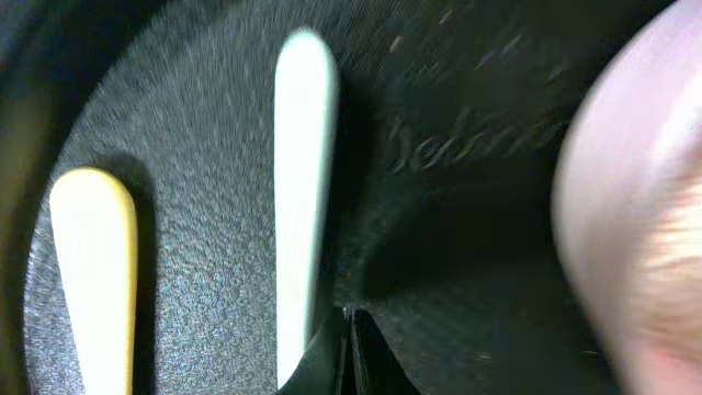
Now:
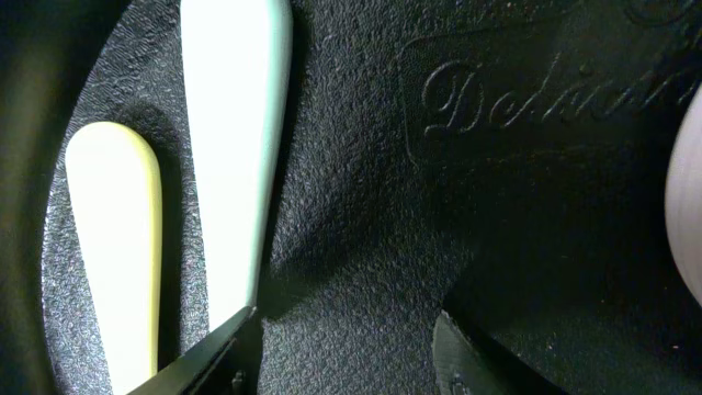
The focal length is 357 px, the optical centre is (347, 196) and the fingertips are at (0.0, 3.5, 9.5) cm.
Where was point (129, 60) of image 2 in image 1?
[110, 117]
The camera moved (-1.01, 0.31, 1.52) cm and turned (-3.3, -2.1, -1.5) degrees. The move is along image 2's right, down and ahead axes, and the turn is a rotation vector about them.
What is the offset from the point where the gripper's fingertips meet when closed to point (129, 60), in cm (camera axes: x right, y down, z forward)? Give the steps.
Same point in image 1: (110, 117)
Lens distortion: small
Corrected for the turn = (110, 117) rotated by (3.3, 2.1, 1.5) degrees = (127, 91)
Disparity in y = 91 - 60 = 31 px
Pixels from centre = 91 - 196 = -105 px
Depth = (focal length * move down - pixels from centre * move ahead) / disparity = (357 * 0.31 - (-105) * 1.52) / 31 = (110.67 - (-159.6)) / 31 = 270.27 / 31 = 8.7 cm
Right of the camera = (x - centre x) * depth / focal length = (129 - 347) * 8.7 / 357 = -5.3 cm
Down from the camera = (y - centre y) * depth / focal length = (60 - 196) * 8.7 / 357 = -3.3 cm
Offset = (right, down, depth) - fingertips = (-5.3, -3.3, 8.7) - (0.0, 3.5, 9.5) = (-5.3, -6.8, -0.8) cm
Is that point where the fingertips would close? no
